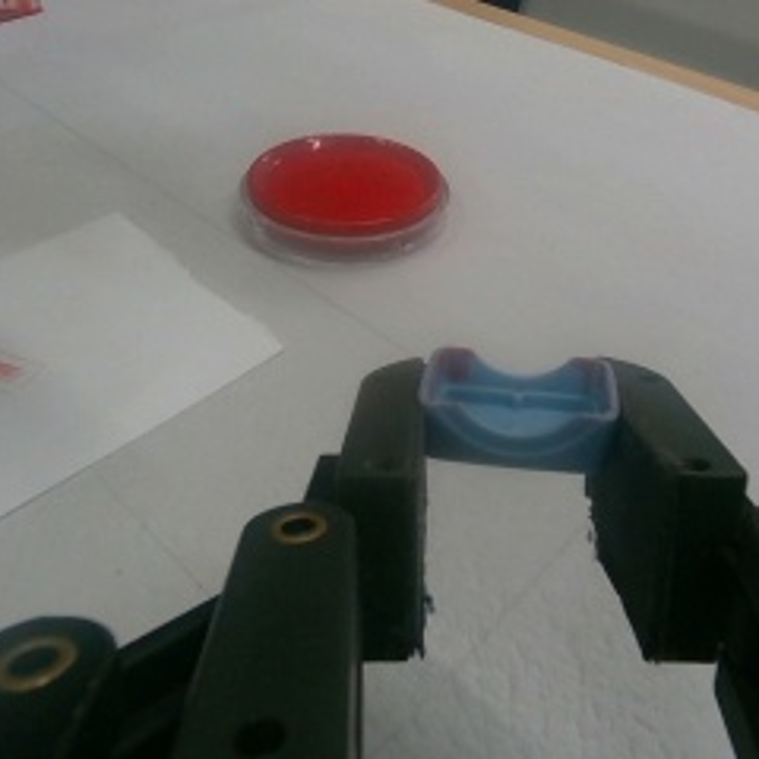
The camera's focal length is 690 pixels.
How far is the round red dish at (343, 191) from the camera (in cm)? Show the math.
Physical size ≈ 7.4 cm
Edges: (245, 194), (444, 194)
Size in pixels = 444 − 245 = 199 px
Depth = focal length × physical size ÷ size in pixels = 690 × 7.4 ÷ 199 = 25.7 cm
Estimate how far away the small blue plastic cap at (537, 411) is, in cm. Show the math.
Physical size ≈ 2.3 cm
Edges: (423, 403), (616, 417)
Size in pixels = √((616 − 423)² + (417 − 403)²) = 194 px
Depth = focal length × physical size ÷ size in pixels = 690 × 2.3 ÷ 194 = 8.2 cm
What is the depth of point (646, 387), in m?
0.085
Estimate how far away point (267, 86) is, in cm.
36.1
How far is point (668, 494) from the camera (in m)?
0.067
